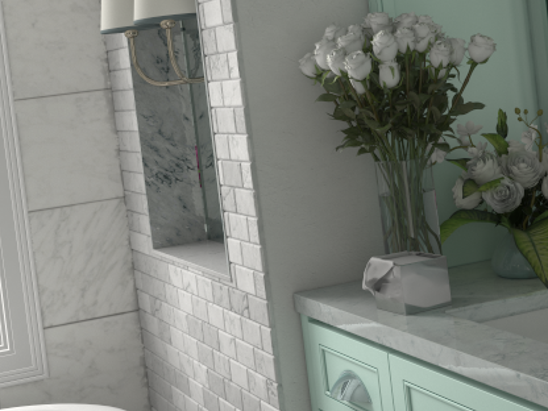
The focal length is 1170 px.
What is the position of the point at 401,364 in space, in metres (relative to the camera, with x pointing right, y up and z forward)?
(0.25, -0.32, 2.39)

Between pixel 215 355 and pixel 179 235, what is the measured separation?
566 mm

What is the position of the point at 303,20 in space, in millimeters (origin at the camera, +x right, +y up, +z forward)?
(72, 449, 2809)

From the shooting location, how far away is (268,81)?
9.14 feet

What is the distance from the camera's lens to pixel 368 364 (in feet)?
8.30

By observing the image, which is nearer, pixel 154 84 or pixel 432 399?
pixel 432 399

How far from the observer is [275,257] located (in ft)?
9.26

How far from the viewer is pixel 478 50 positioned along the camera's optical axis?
8.29 feet

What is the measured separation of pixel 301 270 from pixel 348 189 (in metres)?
0.23

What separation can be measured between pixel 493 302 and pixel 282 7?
853 mm

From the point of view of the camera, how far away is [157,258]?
3671mm

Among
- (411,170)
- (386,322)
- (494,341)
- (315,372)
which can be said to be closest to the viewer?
(494,341)

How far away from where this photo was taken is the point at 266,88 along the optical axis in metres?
2.78

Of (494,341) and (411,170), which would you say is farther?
(411,170)

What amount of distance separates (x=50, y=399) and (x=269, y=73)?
1.61 meters

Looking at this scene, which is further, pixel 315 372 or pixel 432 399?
pixel 315 372

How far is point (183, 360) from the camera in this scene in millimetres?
3550

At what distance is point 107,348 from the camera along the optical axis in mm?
3926

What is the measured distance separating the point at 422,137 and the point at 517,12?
0.55 m

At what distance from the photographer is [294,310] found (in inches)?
112

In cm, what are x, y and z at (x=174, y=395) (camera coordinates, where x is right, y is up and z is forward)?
(-31, -59, 370)

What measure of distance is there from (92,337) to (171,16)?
1.34 meters

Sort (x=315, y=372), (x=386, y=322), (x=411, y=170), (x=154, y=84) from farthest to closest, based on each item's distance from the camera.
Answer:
1. (x=154, y=84)
2. (x=315, y=372)
3. (x=411, y=170)
4. (x=386, y=322)
